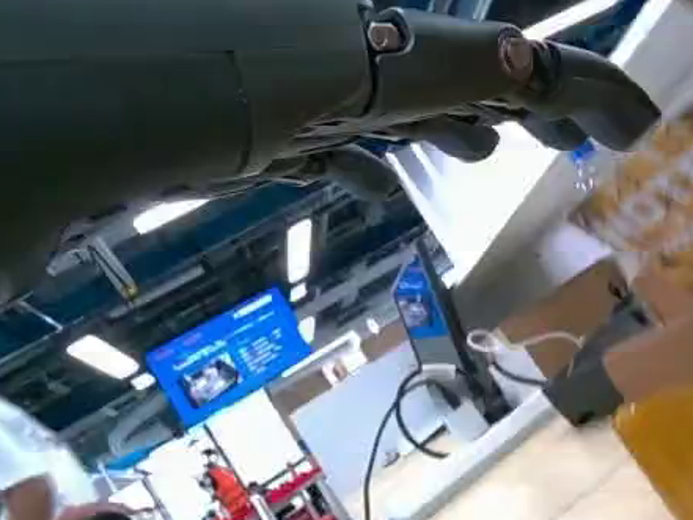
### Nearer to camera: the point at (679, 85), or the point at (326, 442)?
The point at (679, 85)

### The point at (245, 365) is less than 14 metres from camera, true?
Yes

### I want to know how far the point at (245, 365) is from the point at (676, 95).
Roughly 5.76 metres

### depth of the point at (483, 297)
Roughly 1.33 metres

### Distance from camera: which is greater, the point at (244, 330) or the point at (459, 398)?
The point at (244, 330)

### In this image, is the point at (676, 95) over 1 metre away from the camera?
No

